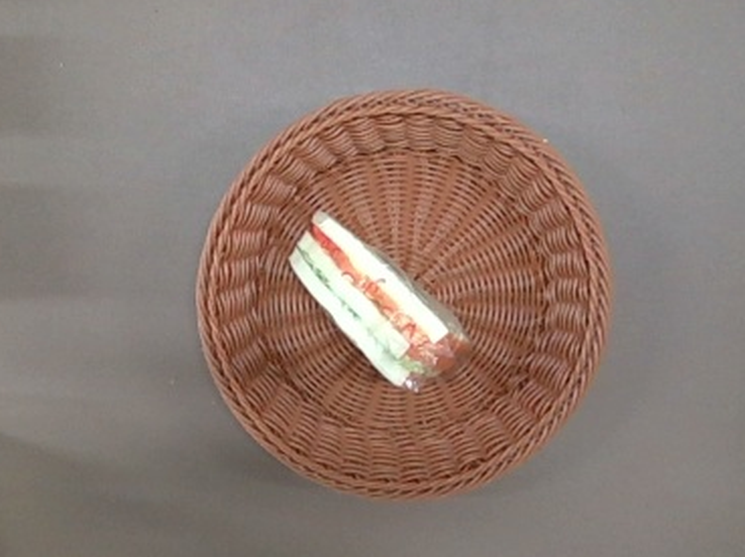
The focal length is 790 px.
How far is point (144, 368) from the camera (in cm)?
62.4
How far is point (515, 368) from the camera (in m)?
0.601
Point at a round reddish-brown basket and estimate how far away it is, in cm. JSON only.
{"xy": [433, 176], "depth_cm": 58.0}
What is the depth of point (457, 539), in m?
0.647
